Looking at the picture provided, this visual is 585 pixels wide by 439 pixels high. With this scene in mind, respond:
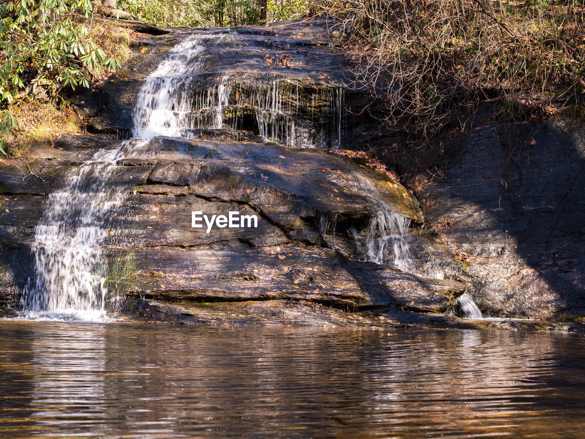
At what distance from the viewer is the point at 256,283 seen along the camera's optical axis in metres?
8.88

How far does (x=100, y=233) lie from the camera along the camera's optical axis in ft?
32.4

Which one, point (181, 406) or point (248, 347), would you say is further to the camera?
point (248, 347)

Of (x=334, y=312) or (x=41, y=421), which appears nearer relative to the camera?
(x=41, y=421)

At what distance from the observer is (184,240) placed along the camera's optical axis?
9594 mm

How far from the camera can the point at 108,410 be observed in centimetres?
261

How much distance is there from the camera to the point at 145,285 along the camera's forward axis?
8.67 meters

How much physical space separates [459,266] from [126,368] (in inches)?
326

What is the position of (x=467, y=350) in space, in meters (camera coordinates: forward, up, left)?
(5.60, -1.34, -1.80)

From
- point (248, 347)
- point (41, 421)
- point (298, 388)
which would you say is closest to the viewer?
point (41, 421)

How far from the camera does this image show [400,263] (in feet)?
34.9

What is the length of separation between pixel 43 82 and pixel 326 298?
9.84 meters

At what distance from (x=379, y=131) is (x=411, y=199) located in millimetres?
2438

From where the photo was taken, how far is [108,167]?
427 inches

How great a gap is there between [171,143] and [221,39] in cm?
639

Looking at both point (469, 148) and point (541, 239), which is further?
point (469, 148)

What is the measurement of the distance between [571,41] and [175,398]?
523 inches

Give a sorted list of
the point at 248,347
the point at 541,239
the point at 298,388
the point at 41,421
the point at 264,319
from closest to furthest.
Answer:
the point at 41,421, the point at 298,388, the point at 248,347, the point at 264,319, the point at 541,239

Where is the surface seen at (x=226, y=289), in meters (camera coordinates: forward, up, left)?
(8.73, -1.13, 1.07)

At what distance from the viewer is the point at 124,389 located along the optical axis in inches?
124

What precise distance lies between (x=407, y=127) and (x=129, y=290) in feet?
28.5

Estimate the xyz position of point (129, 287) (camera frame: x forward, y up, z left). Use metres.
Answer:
(8.65, -1.09, 2.64)

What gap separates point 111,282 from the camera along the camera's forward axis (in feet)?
28.8
